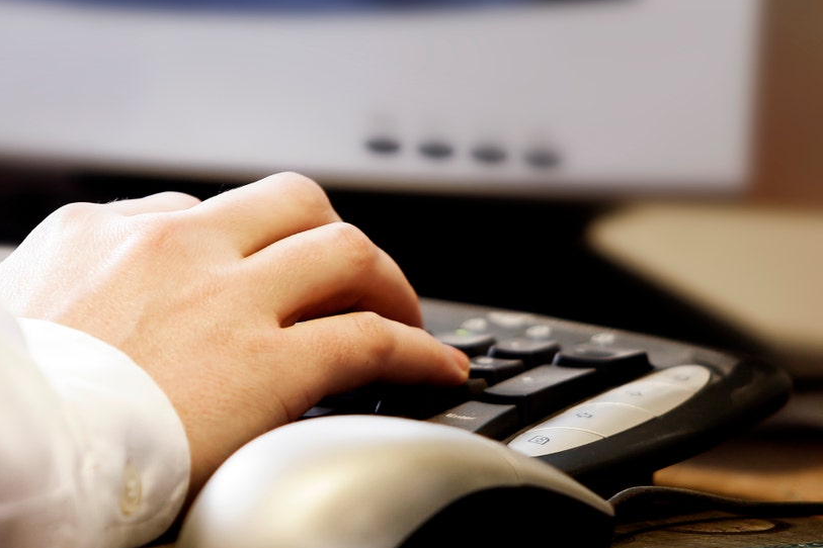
Would a 3 centimetres slot accommodate the black key near (543, 390) widthwise?
=> Yes.
Give the true size of the black key near (543, 390) along its longest axis. (in cm) Say it as you would aloud.
=> Five centimetres.
What is the distance between the black key near (543, 390) and the shirt cuff near (113, 438), measured point to point, in cm? Say it as you would aloud.
=> Twenty-one centimetres.
